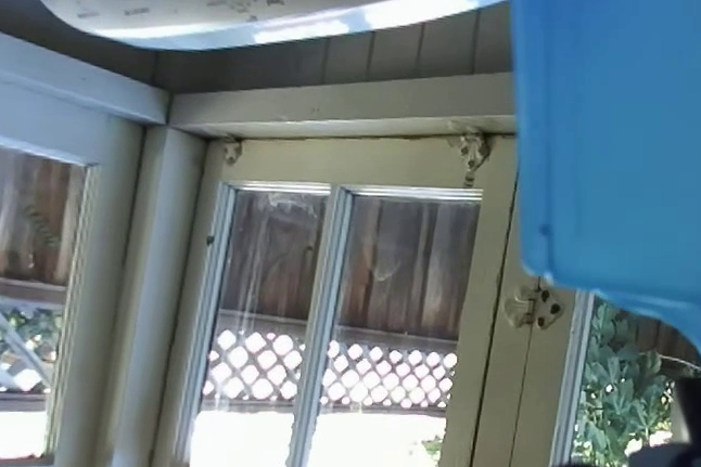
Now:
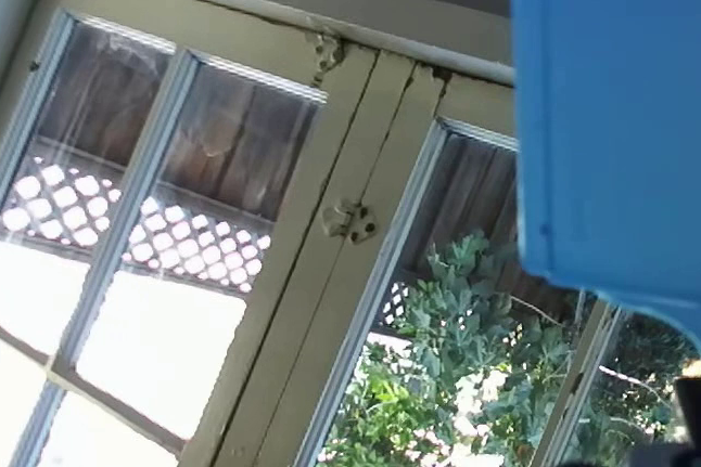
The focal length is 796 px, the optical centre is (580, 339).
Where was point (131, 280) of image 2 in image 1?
[333, 419]
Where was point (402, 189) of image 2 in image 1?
hidden
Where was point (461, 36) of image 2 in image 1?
hidden
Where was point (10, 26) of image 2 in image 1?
[183, 211]
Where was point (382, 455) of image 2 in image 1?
out of view
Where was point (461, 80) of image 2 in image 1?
hidden
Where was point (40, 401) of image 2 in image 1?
out of view
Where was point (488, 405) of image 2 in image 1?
out of view
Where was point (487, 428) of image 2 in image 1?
out of view
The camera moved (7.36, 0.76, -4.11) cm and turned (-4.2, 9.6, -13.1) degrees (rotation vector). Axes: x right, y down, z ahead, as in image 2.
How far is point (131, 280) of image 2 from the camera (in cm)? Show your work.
In image 1: (333, 419)
Lens distortion: small
With the camera's turn undone = (333, 419) rotated by (4.2, -9.6, 13.1) degrees = (173, 286)
Parallax in x = 173 − 131 = 42 px
Pixels from centre = 173 − 580 = -407 px
Depth = (focal length × move right − pixels from centre × move ahead) ÷ parallax = (796 × 7.36 − (-407) × (-4.11)) ÷ 42 = (5858.56 − 1672.77) ÷ 42 = 4185.79 ÷ 42 = 99.7 cm
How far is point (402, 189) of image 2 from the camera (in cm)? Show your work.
In image 1: hidden, so can't triangulate
Depth by eye ≈ 81.2 cm
